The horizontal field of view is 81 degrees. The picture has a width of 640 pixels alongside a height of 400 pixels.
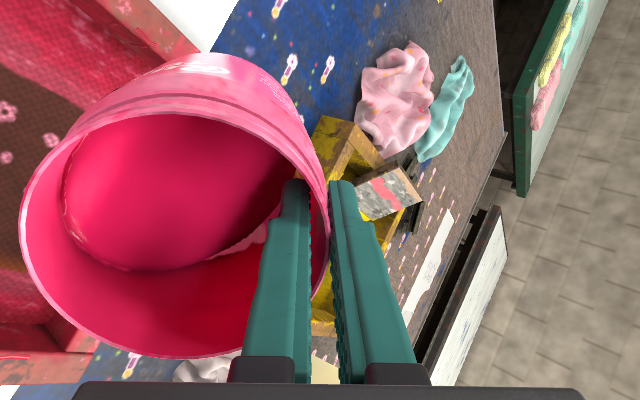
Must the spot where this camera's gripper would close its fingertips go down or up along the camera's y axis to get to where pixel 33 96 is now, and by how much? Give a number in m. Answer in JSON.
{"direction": "up", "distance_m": 0.065}

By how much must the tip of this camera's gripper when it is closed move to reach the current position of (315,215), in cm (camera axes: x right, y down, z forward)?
(-0.1, 0.9, 0.4)

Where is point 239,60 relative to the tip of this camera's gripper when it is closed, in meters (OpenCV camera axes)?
(-0.042, -0.072, 0.028)

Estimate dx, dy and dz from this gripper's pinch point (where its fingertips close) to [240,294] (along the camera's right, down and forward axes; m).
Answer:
(-0.037, 0.047, 0.010)

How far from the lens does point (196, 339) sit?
14.9 centimetres

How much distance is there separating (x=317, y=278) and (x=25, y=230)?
9.2cm

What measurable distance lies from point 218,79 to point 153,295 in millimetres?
101

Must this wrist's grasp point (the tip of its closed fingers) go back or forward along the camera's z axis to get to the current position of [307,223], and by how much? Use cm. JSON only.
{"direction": "back", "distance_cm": 4.0}

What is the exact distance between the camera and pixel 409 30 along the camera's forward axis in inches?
23.15

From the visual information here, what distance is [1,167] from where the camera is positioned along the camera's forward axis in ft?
0.779

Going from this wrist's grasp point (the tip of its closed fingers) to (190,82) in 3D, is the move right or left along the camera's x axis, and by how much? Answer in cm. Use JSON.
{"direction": "left", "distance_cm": 4.2}

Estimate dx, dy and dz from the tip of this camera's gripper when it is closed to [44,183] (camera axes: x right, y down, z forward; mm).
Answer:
(-82, -3, -56)

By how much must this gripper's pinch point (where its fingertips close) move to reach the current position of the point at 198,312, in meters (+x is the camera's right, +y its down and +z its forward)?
(-0.053, 0.052, -0.002)

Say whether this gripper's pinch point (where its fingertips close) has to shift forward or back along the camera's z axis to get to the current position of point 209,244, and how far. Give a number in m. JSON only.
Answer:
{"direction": "forward", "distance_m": 0.036}

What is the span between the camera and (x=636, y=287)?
7.532 feet

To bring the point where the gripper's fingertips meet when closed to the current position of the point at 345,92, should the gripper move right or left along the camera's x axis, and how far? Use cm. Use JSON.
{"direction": "right", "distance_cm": 3.5}

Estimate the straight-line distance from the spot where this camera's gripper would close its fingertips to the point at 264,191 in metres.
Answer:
0.067

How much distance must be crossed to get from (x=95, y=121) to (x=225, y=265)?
0.115 meters

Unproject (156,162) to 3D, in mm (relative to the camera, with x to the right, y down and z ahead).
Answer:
(-72, -17, 165)

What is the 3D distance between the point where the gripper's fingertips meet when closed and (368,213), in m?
0.454
